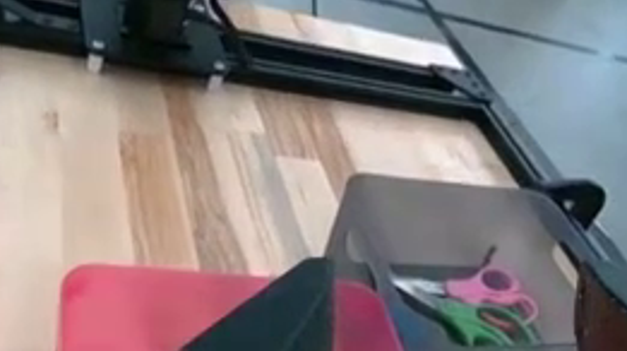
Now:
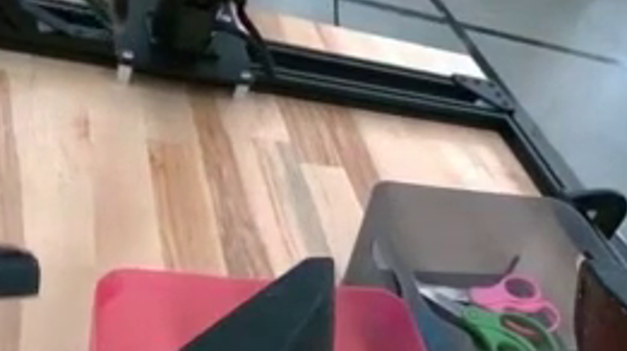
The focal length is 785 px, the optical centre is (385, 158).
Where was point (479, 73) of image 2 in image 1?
[456, 63]
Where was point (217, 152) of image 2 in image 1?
[190, 144]
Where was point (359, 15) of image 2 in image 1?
[337, 5]
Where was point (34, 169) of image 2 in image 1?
[1, 162]
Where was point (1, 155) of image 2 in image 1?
out of view
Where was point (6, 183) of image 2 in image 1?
out of view
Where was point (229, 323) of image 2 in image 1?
on the gripper
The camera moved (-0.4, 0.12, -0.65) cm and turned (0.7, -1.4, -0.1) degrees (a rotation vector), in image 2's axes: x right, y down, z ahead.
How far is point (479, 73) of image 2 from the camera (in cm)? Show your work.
Same point in image 1: (456, 63)
Lens distortion: small
With the camera's turn undone = (456, 63) rotated by (-0.7, 1.4, 0.1) degrees = (475, 73)
Disparity in x = 475 - 479 = -4 px, too small to triangulate
Depth by eye: about 96.0 cm
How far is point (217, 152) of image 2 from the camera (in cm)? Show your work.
Same point in image 1: (190, 144)
Lens distortion: small
With the camera's turn undone = (190, 144) rotated by (-0.7, 1.4, 0.1) degrees = (210, 153)
Disparity in x = 210 - 217 = -7 px, too small to triangulate
Depth by eye: about 65.0 cm
